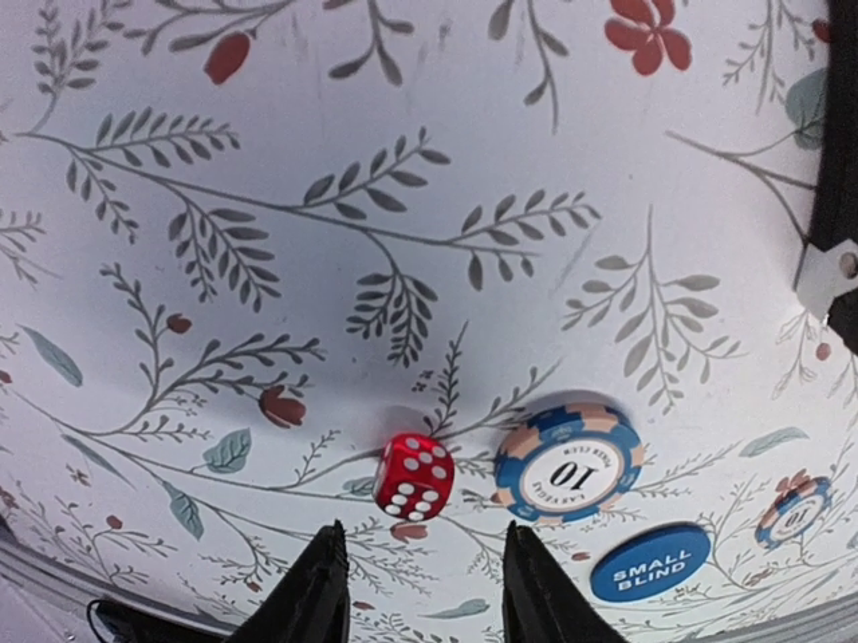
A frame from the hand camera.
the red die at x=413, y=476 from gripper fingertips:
0.017 m
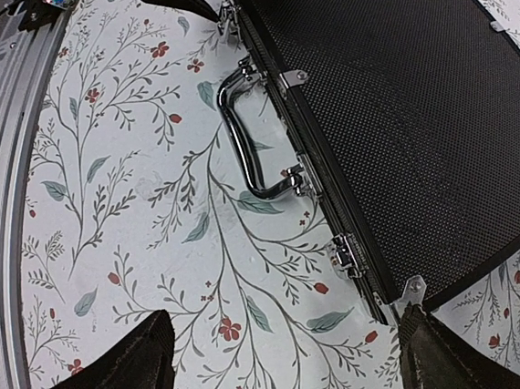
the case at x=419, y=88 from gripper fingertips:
0.155 m
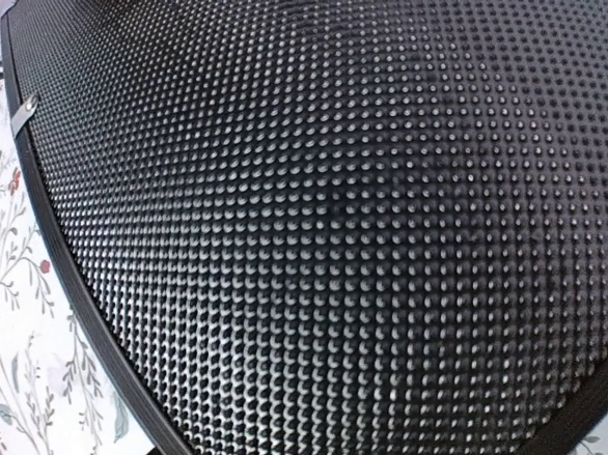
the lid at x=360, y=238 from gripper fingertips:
0.070 m
